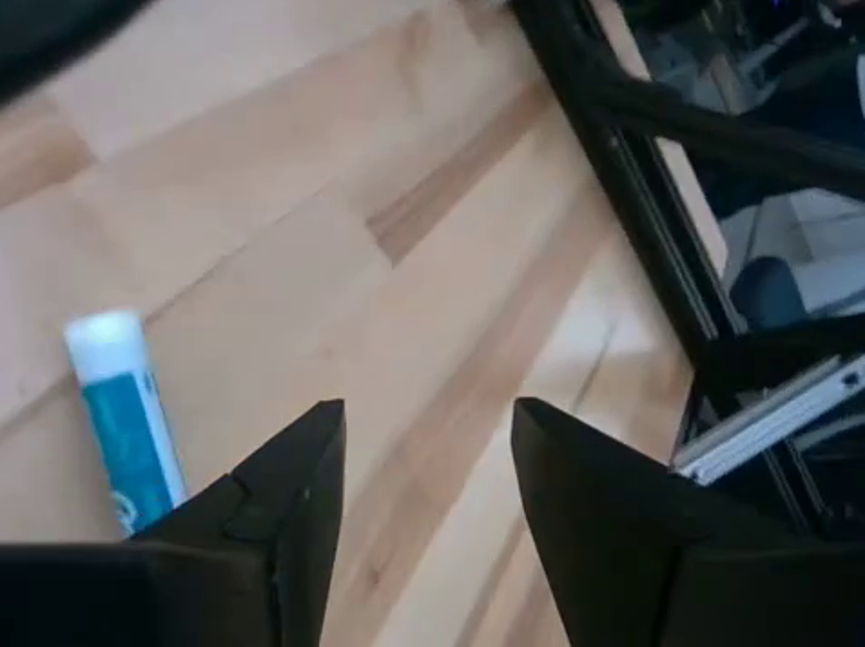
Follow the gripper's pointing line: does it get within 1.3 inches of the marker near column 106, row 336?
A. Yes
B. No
B
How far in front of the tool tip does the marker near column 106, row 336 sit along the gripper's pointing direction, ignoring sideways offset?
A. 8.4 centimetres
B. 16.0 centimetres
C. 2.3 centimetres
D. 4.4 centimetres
D
